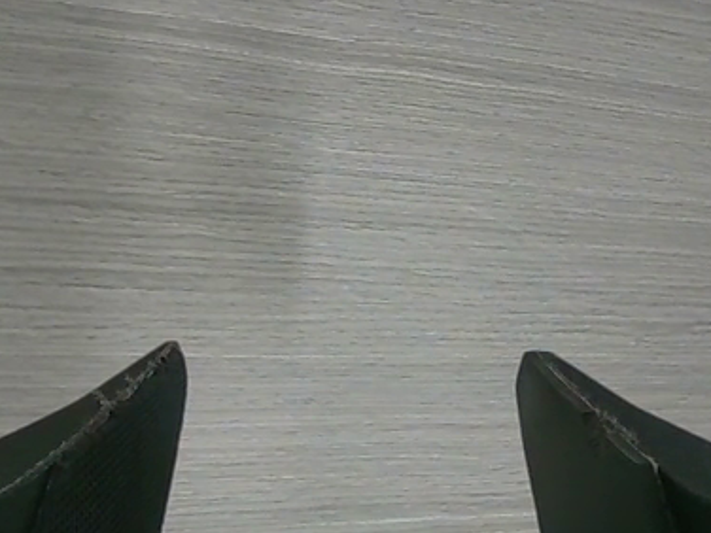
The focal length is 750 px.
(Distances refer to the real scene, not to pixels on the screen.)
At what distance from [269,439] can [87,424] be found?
21.4 centimetres

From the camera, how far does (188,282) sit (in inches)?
11.43

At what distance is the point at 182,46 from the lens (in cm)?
27.6

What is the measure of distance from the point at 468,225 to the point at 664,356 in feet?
0.41

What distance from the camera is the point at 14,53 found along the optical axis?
262 mm

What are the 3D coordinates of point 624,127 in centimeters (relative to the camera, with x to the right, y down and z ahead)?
(12.0, -6.2, 32.8)

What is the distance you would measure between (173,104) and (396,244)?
0.10m

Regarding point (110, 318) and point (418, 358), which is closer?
point (110, 318)

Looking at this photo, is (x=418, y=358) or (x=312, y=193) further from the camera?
(x=418, y=358)

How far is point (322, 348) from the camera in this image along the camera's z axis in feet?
1.01

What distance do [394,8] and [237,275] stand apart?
122 mm

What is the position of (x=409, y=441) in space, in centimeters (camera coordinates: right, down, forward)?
(2.4, 7.7, 32.7)

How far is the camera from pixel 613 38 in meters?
0.32

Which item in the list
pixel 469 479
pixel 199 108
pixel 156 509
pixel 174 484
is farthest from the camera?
pixel 469 479

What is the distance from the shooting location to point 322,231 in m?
0.30

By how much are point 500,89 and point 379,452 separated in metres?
0.16

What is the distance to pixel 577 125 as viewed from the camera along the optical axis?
1.057ft

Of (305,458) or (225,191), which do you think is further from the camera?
(305,458)

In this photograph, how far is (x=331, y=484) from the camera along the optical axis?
0.32m

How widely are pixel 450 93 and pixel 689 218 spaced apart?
5.26 inches

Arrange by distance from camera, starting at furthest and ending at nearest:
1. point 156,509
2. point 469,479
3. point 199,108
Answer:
point 469,479, point 199,108, point 156,509

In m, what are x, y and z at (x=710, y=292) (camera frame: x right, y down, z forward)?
(0.172, 0.012, 0.355)

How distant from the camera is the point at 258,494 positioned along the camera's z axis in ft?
1.02
